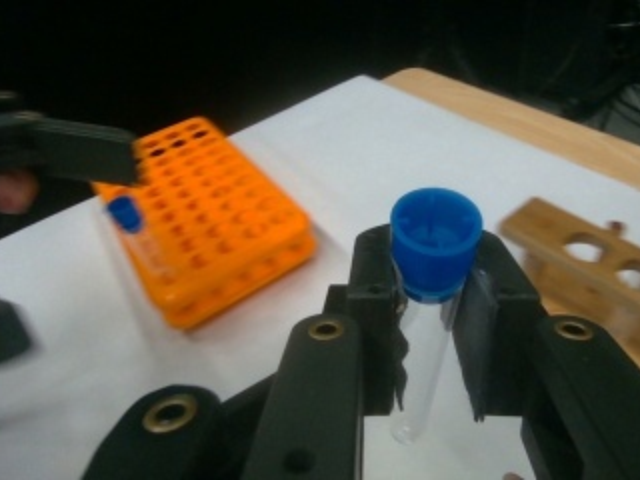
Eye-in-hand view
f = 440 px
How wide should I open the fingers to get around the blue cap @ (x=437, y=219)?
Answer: 0.013 metres
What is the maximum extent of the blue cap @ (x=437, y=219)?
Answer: 0.019 metres
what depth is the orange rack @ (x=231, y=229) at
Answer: 0.330 metres
